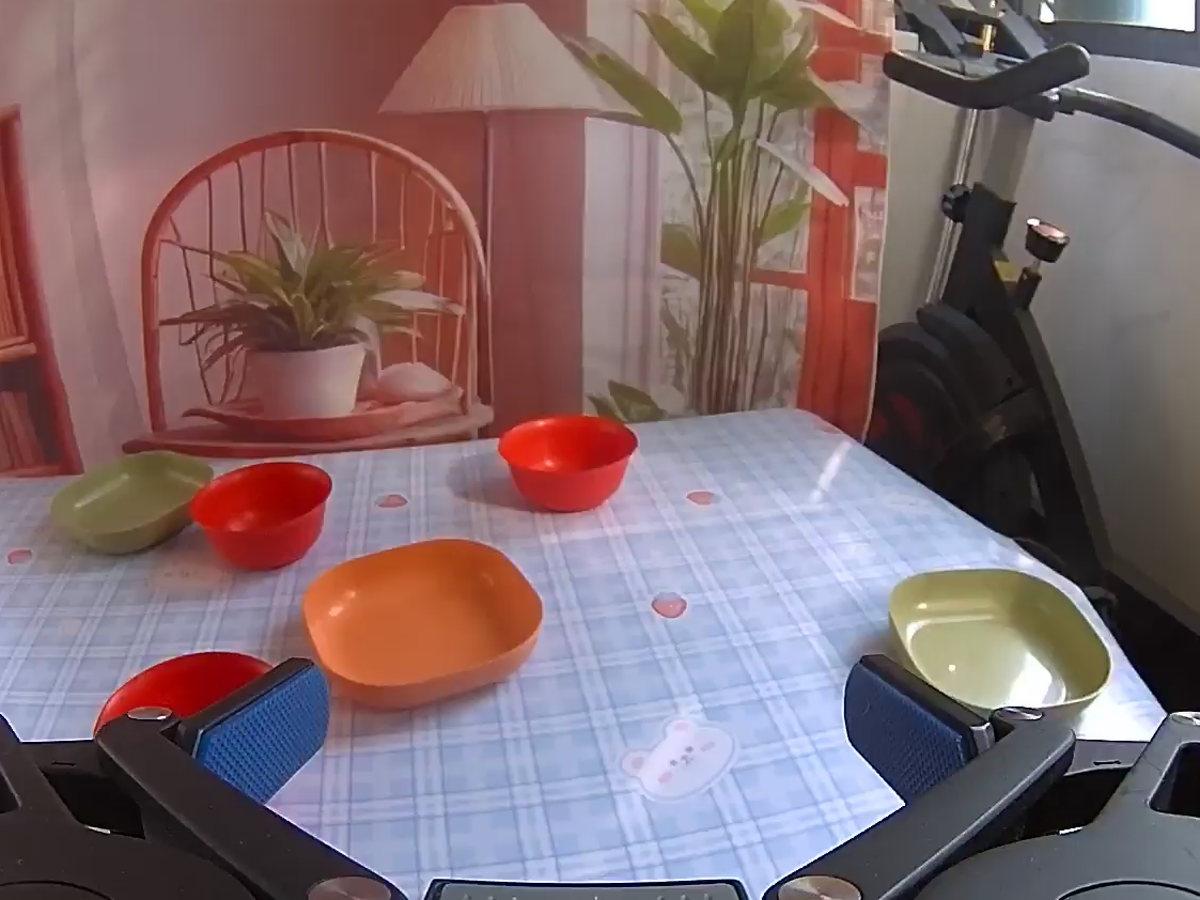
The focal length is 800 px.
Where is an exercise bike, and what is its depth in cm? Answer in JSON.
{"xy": [970, 410], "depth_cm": 96.0}
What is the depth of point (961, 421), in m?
0.984
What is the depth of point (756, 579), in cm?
57.8
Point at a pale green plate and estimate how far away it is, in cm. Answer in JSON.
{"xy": [994, 637], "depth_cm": 49.6}
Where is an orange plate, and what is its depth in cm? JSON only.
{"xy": [436, 618], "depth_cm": 53.2}
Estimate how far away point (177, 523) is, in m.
0.621
